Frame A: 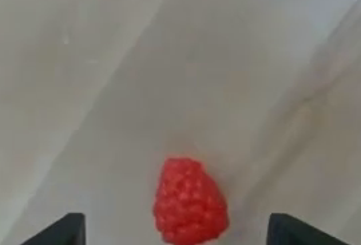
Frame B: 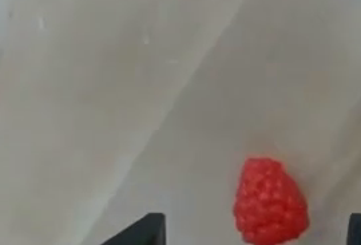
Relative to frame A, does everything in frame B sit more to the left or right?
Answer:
Right.
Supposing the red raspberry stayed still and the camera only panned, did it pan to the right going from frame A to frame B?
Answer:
No.
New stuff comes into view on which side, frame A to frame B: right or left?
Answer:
Left.
